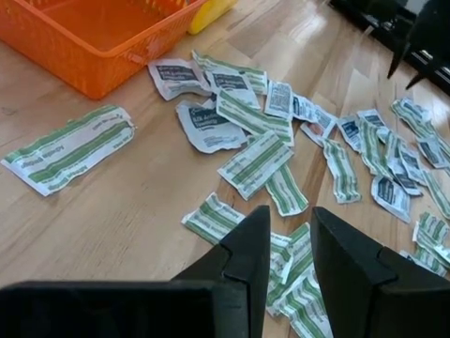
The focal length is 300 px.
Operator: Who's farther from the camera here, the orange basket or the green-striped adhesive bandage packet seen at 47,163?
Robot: That's the orange basket.
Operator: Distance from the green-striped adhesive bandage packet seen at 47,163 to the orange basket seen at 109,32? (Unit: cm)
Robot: That's roughly 15.2 cm.
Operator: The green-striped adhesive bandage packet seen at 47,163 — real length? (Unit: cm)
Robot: I'd guess 8.2 cm.
